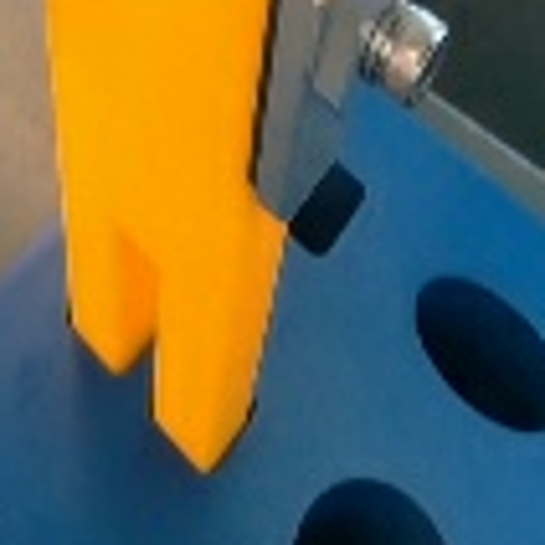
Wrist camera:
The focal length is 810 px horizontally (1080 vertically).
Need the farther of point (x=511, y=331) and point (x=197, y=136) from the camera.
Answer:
Point (x=511, y=331)
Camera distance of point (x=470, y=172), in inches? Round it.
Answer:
About 11 inches
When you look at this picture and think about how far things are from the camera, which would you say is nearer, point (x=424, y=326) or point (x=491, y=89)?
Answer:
Point (x=424, y=326)
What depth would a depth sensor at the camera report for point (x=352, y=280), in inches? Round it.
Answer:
About 10 inches
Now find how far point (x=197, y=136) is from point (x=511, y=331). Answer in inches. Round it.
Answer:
About 6 inches
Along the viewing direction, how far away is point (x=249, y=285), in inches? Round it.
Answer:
About 7 inches
